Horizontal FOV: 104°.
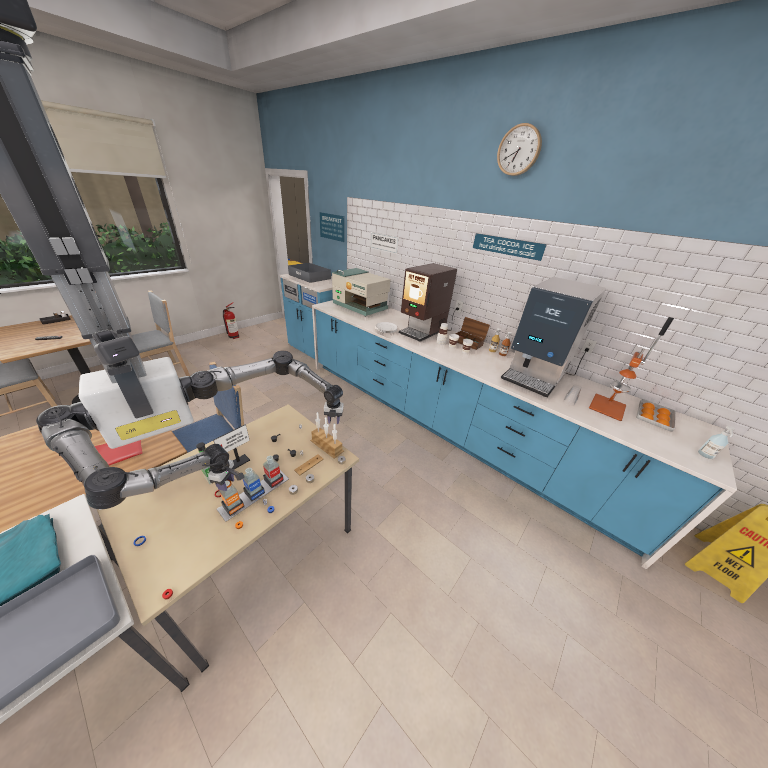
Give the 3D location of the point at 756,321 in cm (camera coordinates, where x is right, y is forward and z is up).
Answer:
(219.4, 174.3, 36.8)

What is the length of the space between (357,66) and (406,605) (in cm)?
418.9

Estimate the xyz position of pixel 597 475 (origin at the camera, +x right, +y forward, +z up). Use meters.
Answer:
(1.466, 2.032, -0.628)

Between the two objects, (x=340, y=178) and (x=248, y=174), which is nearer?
(x=340, y=178)

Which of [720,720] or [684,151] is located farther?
[684,151]

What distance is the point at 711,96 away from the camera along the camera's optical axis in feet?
5.123

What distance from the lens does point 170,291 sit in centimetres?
386.1

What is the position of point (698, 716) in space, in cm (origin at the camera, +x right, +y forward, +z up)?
(154.7, 145.5, -163.5)

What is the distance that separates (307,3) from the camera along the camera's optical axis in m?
2.194

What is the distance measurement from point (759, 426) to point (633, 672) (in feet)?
5.548

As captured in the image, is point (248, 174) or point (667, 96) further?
point (248, 174)

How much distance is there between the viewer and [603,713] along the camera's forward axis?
4.724 ft

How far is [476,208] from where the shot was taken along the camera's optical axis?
2.520 meters

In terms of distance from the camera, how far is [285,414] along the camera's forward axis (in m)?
1.967

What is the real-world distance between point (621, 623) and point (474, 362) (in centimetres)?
189.8

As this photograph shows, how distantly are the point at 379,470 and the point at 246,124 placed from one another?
14.856 feet

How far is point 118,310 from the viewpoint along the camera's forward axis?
1025 millimetres

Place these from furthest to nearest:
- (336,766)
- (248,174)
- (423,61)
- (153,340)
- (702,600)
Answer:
1. (248,174)
2. (153,340)
3. (423,61)
4. (702,600)
5. (336,766)

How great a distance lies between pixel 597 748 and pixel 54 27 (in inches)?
229.28

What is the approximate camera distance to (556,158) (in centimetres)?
206.1

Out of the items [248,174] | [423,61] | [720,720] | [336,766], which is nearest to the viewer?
[336,766]

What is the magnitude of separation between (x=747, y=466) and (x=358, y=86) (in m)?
4.393

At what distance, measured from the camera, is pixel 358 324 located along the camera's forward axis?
3.055m
